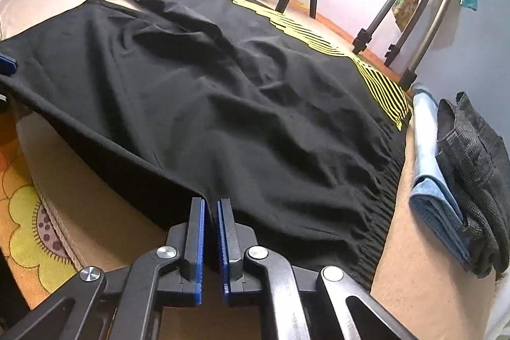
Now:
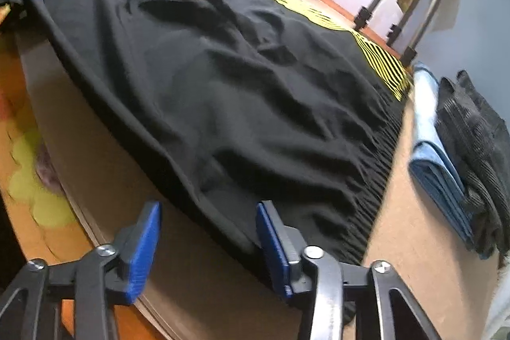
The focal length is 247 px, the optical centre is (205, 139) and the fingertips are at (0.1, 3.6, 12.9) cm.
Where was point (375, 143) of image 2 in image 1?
[378, 184]
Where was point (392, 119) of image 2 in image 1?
[394, 155]
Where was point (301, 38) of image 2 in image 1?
[303, 72]
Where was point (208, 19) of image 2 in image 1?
[207, 55]
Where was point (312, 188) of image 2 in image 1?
[318, 242]
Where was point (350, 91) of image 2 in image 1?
[353, 128]
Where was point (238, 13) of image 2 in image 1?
[239, 47]
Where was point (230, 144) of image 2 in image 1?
[237, 202]
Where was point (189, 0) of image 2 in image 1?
[187, 33]
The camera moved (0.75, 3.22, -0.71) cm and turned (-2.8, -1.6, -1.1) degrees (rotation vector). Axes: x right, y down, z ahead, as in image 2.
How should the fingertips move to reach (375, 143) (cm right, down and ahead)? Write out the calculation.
Same point in image 1: (378, 184)
Lens distortion: too large to triangulate
Depth ≈ 18.8 cm
Right of the camera ≈ 15.6 cm
Down from the camera ≈ 0.3 cm
Offset = (right, down, depth) − fingertips = (15.6, 0.3, 18.8) − (0.1, 3.6, 12.9) = (15.5, -3.3, 5.9) cm
Would closing now pinch that exact spot? no
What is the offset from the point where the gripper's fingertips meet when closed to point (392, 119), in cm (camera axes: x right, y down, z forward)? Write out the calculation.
Same point in image 1: (394, 155)
Lens distortion: too large to triangulate
Depth ≈ 21.0 cm
Right of the camera ≈ 20.1 cm
Down from the camera ≈ -2.2 cm
Offset = (right, down, depth) − fingertips = (20.1, -2.2, 21.0) − (0.1, 3.6, 12.9) = (20.0, -5.8, 8.1) cm
Would closing now pinch that exact spot? no
